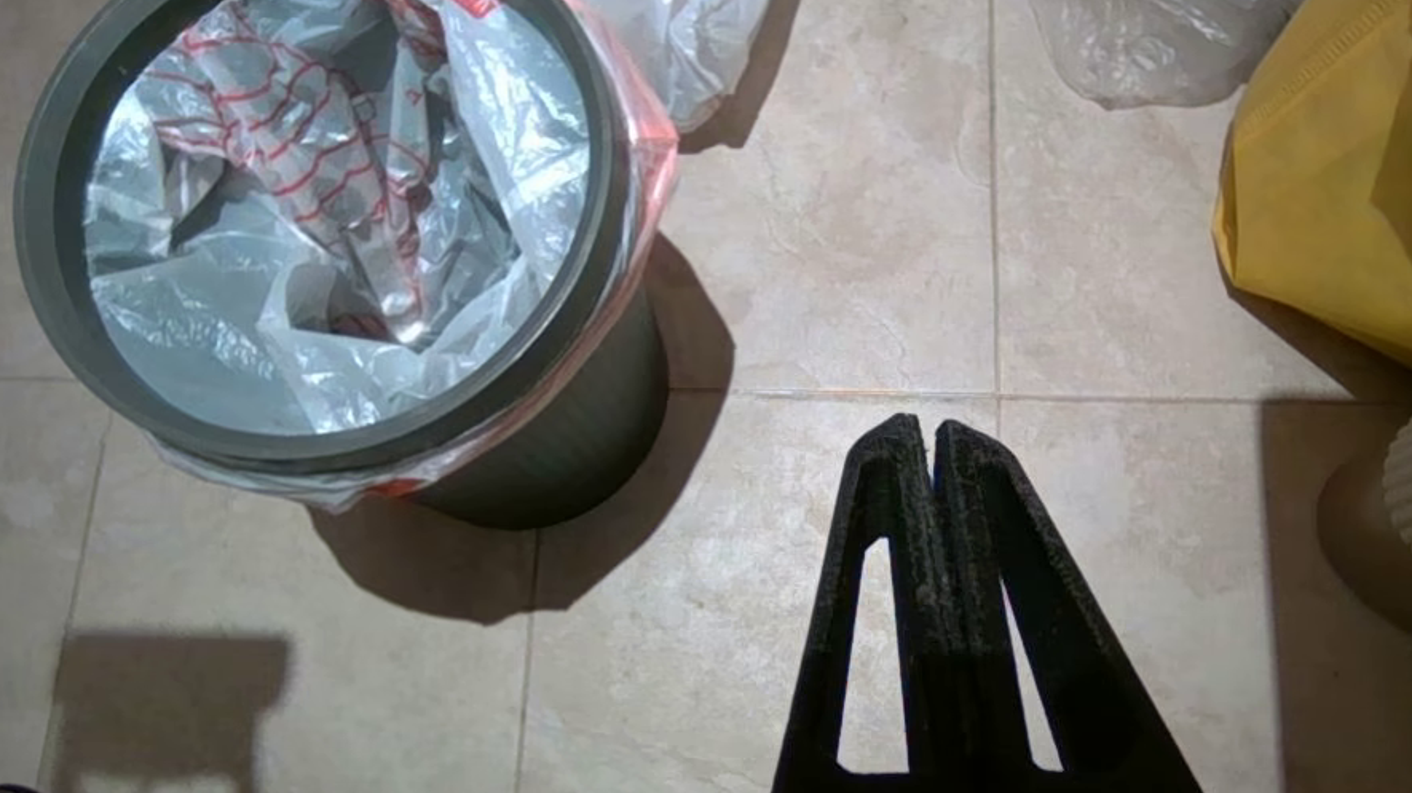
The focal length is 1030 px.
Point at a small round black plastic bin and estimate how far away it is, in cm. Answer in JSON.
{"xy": [551, 471], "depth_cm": 57.6}
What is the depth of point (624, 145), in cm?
43.8
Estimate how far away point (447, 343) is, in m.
0.426
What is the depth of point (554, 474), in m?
0.580
